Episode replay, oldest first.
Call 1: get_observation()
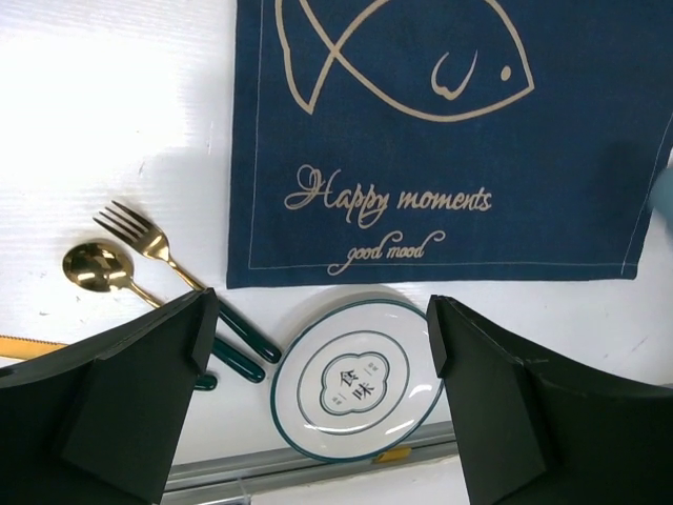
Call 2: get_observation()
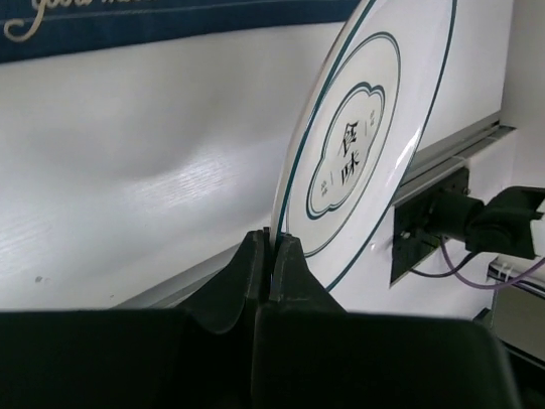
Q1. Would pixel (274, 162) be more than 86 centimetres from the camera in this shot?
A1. No

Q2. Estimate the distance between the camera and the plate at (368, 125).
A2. 21 centimetres

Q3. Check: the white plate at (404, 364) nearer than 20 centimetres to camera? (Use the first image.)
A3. No

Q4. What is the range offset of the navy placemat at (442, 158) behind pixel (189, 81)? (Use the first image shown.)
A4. 8 centimetres

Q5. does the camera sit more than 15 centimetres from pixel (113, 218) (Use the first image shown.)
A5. Yes

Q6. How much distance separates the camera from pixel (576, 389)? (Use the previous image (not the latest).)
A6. 7 centimetres

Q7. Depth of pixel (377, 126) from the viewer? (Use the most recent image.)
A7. 22 centimetres

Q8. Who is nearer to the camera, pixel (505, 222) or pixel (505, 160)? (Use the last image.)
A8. Pixel (505, 222)

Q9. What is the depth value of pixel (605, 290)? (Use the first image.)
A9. 48 centimetres

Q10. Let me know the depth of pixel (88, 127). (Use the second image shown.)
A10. 25 centimetres

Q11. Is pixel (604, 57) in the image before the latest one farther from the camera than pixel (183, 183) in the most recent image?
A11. Yes

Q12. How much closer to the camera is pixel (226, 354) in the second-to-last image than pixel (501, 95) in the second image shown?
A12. 29 centimetres

